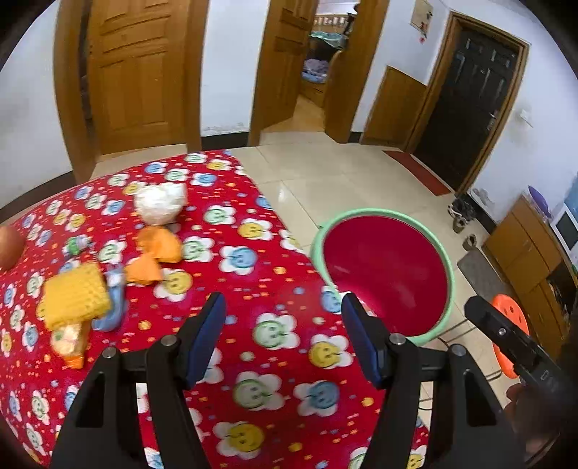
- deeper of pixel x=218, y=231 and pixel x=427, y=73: pixel x=427, y=73
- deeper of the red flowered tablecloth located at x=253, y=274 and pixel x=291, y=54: pixel x=291, y=54
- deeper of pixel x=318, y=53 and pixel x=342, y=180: pixel x=318, y=53
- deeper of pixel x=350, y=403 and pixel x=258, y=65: pixel x=258, y=65
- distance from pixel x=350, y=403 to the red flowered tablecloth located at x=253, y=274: 0.16 m
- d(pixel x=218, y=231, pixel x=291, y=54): 2.05 m
